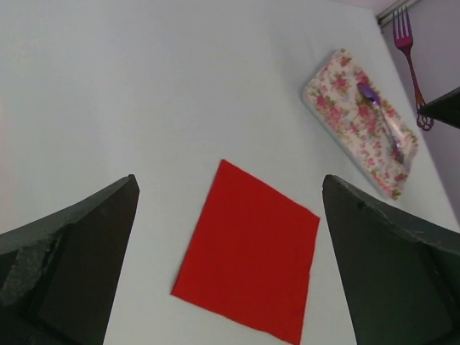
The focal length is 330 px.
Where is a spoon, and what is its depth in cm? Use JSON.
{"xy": [366, 90], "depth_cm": 74.2}
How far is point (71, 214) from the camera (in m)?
0.098
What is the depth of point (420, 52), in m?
0.874
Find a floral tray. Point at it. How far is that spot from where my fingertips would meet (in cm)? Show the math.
Where the fingertips would meet: pixel (228, 183), depth ≈ 14.9 cm
Floral tray: pixel (349, 115), depth ≈ 68.8 cm
Forward = object depth − fingertip depth = 68.8 − 14.9 = 53.9 cm
Right of the fingertips ≈ 24.5 cm
Down from the fingertips ≈ -7.5 cm
Straight-line distance = √(forward² + right² + down²) = √(53.9² + 24.5² + (-7.5)²) = 59.7 cm
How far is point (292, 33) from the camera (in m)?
0.685
